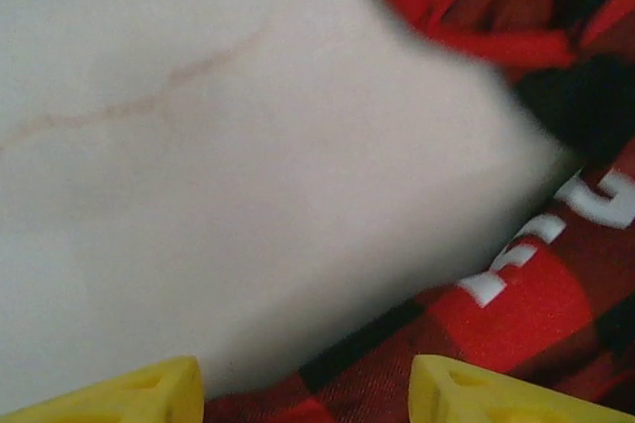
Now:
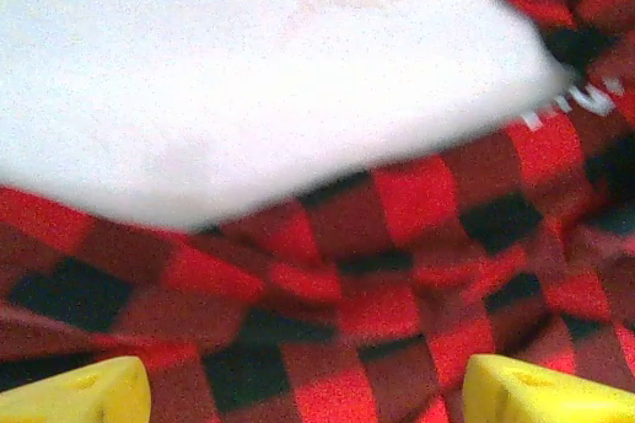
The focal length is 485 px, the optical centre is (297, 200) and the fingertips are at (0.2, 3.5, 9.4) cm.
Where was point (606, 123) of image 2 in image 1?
[634, 242]
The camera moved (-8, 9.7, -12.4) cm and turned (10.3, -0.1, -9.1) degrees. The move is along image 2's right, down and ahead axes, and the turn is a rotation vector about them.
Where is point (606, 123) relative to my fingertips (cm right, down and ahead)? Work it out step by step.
Match in image 1: (634, 242)
Lens distortion: small
With the camera's turn undone = (634, 242) rotated by (-10.3, 0.1, 9.1) degrees = (631, 388)
Shift in y = 388 - 123 = 265 px
Pixels from centre = 388 - 200 = 188 px
Depth = (focal length · move down - pixels from centre · move ahead) / shift = (485 · 9.7 - 188 · (-12.4)) / 265 = (4704.5 - (-2331.2)) / 265 = 7035.7 / 265 = 26.5 cm
Right of the camera ≈ 17.1 cm
Down from the camera ≈ -4.3 cm
From the fingertips = (right, down, depth) - fingertips = (17.1, -4.3, 26.5) - (0.2, 3.5, 9.4) = (16.9, -7.8, 17.1) cm
Between the fingers? no
